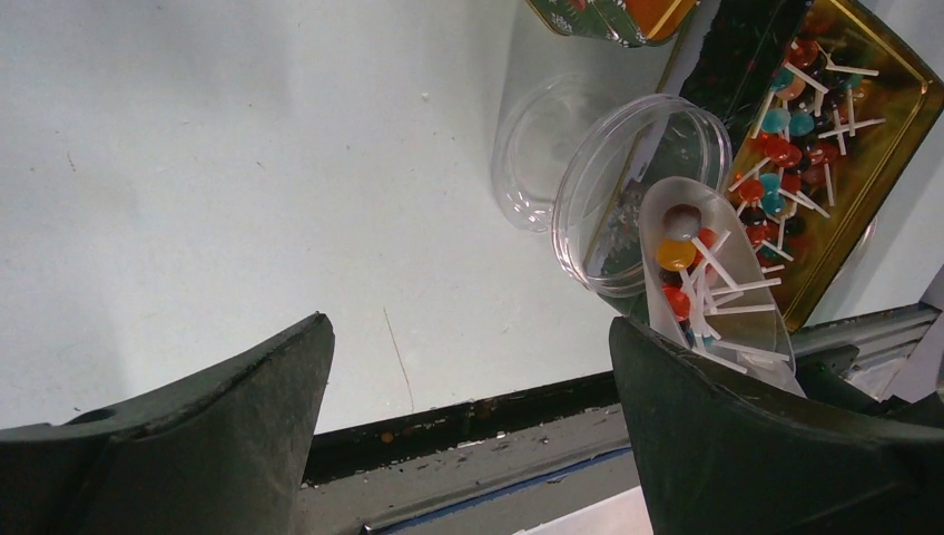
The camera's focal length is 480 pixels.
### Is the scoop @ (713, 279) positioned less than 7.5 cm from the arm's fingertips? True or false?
False.

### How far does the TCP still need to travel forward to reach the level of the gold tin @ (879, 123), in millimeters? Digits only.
175

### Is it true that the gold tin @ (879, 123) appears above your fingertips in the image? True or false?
True.

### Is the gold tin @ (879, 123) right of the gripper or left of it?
right

